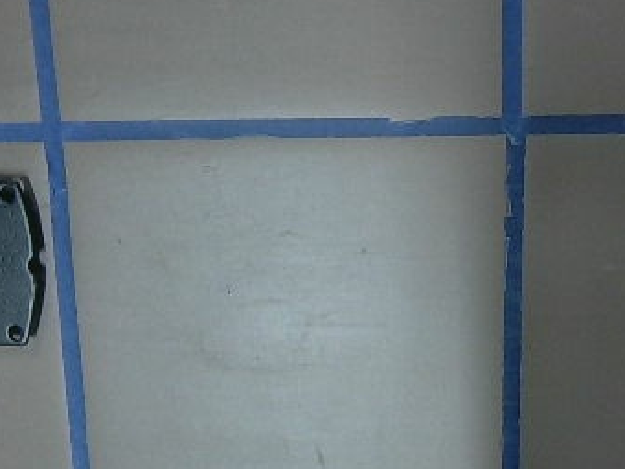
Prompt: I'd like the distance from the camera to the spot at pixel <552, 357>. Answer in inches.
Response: 17.5 in

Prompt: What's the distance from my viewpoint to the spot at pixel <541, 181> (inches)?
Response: 16.9 in

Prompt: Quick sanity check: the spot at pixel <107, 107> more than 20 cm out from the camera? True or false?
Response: true

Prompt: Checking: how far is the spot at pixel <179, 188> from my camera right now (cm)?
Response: 45.8 cm

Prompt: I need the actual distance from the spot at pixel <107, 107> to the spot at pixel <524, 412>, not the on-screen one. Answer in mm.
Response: 273 mm

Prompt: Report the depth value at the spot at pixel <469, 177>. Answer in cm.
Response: 43.4 cm

